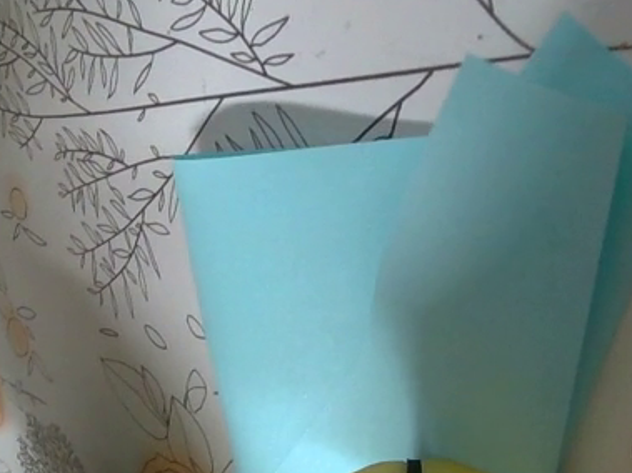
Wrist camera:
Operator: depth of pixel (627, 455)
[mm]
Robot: about 70 mm
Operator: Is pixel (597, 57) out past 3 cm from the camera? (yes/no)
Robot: yes
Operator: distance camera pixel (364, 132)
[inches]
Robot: about 3.4 in
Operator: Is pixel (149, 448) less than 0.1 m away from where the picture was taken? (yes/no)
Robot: no
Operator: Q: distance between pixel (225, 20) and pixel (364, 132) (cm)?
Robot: about 3.1 cm
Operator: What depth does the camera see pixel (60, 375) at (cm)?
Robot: about 17.6 cm
